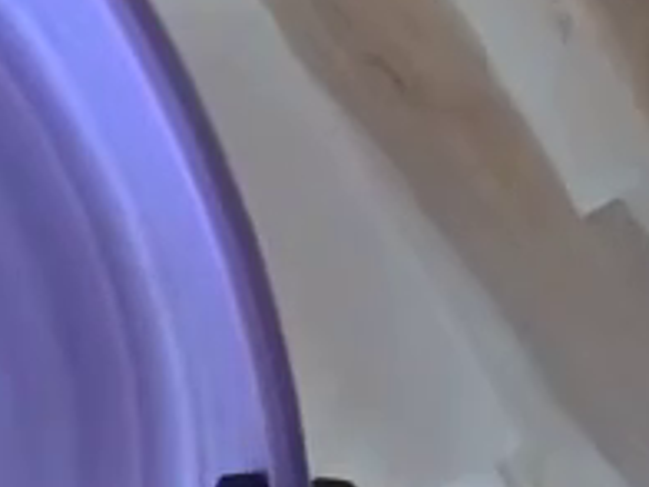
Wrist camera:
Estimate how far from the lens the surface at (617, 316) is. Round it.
The surface at (617, 316) lies at roughly 27 centimeters from the camera.
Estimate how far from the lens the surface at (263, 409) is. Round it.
The surface at (263, 409) lies at roughly 9 centimeters from the camera.
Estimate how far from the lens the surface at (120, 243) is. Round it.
The surface at (120, 243) lies at roughly 11 centimeters from the camera.
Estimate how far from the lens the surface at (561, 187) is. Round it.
The surface at (561, 187) lies at roughly 27 centimeters from the camera.
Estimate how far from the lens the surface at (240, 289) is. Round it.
The surface at (240, 289) lies at roughly 9 centimeters from the camera.
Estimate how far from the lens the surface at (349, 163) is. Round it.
The surface at (349, 163) lies at roughly 29 centimeters from the camera.
